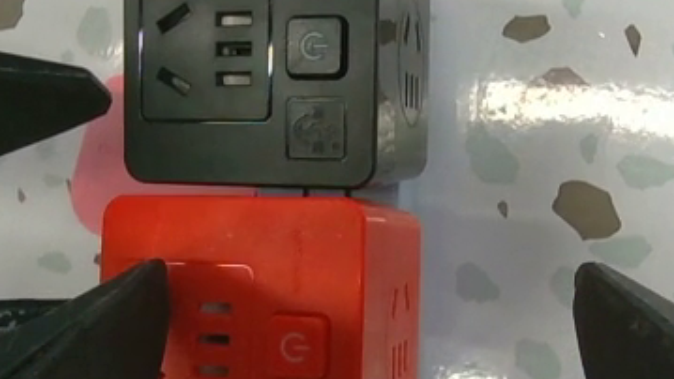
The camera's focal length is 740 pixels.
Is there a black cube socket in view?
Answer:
yes
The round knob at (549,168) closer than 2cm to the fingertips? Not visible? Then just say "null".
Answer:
null
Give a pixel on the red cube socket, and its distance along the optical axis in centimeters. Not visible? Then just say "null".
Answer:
(261,370), 14.8cm
